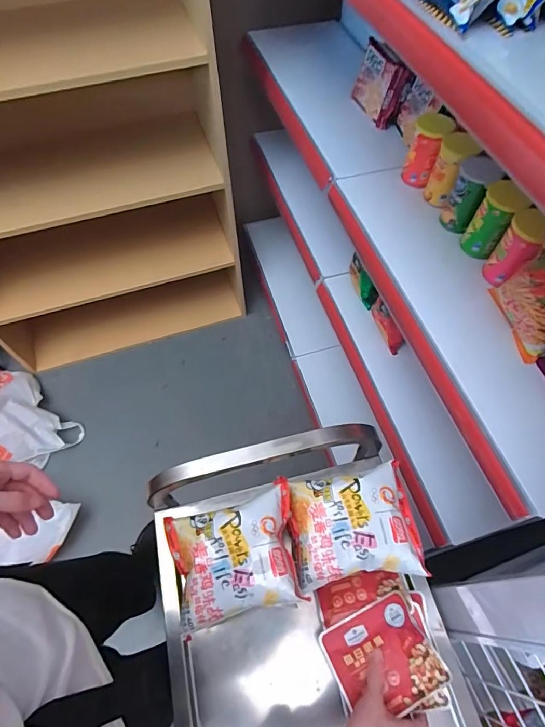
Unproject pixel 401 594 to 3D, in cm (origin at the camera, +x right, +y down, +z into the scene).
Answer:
(18.7, 33.5, 59.3)

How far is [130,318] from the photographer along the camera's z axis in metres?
1.618

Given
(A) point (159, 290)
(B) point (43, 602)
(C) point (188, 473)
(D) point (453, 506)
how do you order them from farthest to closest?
(A) point (159, 290)
(D) point (453, 506)
(C) point (188, 473)
(B) point (43, 602)

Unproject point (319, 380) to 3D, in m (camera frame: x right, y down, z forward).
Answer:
(0.166, 0.061, 1.445)

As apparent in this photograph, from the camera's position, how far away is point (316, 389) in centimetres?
144.3

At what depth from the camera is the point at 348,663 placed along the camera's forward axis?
0.539m

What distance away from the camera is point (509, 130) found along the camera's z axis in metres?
0.605

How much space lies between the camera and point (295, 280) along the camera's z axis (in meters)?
1.645

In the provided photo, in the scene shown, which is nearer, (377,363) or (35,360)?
(377,363)

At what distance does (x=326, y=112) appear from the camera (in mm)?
1133

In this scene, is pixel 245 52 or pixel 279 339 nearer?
pixel 245 52

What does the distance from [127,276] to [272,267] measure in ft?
1.957

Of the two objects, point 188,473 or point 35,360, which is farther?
point 35,360

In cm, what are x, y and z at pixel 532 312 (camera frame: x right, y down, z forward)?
(36.9, -7.3, 58.0)

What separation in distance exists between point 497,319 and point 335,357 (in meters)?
0.784

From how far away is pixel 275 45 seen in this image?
115.3 cm

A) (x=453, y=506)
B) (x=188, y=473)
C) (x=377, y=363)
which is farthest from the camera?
(x=377, y=363)

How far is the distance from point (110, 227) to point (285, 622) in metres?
1.317

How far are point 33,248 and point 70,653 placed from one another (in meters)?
1.092

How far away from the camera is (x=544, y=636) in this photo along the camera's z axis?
1.336 feet

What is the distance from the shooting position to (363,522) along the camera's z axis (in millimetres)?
542

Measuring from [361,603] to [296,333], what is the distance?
103.3 centimetres

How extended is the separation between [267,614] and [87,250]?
1267mm
